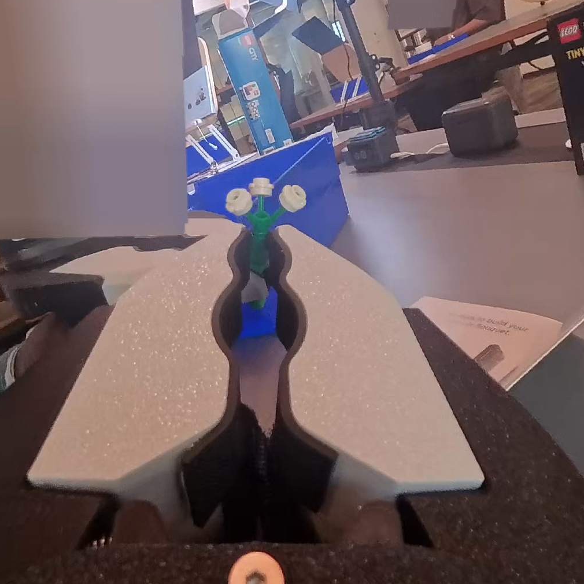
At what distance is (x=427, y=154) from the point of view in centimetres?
67.6

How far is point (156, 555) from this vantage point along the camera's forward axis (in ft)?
0.176

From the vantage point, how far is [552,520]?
64mm

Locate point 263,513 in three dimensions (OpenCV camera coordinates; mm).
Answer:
(-13, 92, 203)

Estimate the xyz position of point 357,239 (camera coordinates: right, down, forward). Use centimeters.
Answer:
(6.7, -5.8, 49.4)

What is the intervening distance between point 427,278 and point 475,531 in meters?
0.309

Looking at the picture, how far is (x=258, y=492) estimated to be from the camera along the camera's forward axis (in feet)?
0.685

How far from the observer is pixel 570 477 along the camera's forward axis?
2.74 inches

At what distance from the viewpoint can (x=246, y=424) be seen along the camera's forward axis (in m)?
0.257

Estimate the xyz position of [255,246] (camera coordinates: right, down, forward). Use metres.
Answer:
(-0.011, -0.014, 0.131)

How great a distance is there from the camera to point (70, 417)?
7.2cm

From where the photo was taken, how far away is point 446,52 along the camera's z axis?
80.37 inches

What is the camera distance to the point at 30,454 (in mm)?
66
